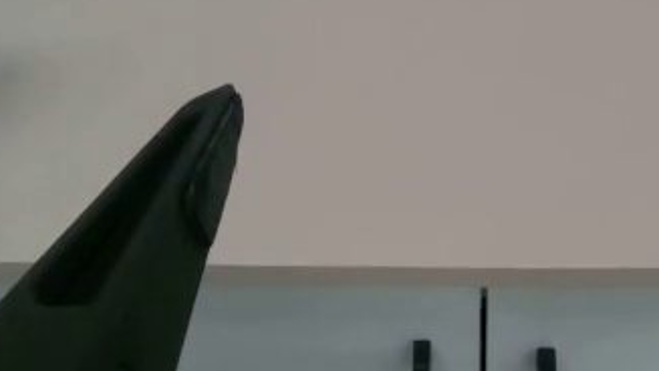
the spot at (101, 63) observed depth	22.2 in
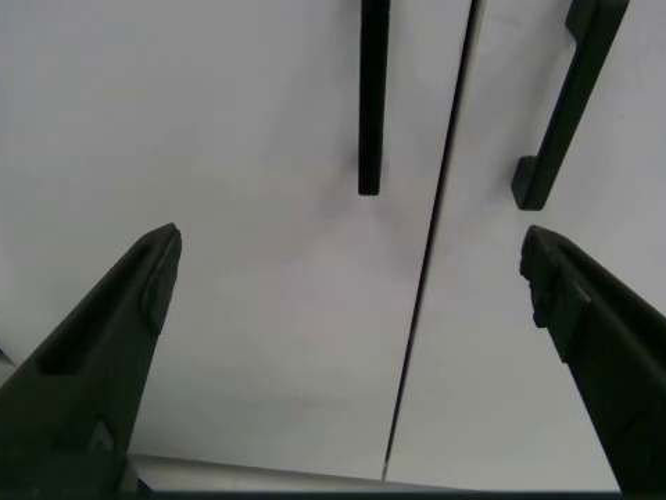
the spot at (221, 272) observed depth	12.9 in
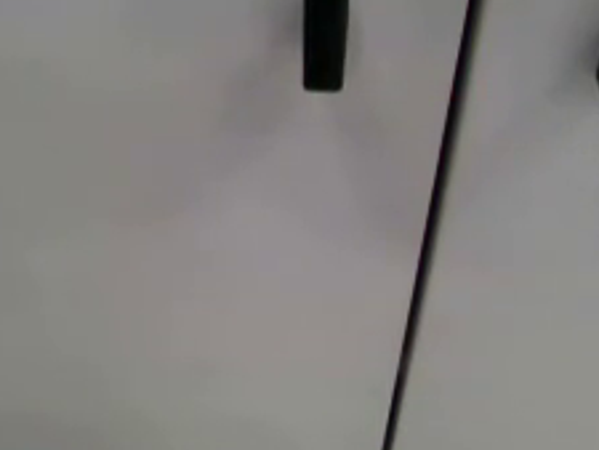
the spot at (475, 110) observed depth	10.6 in
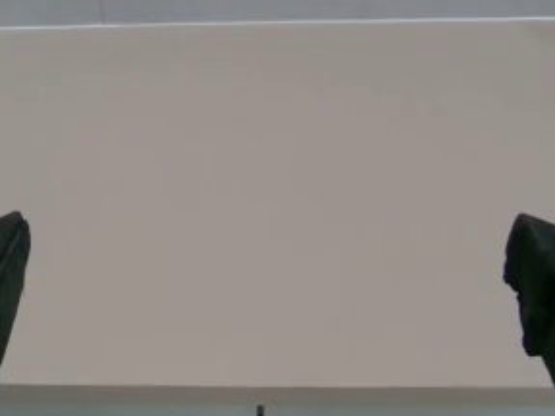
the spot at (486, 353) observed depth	15.5 in
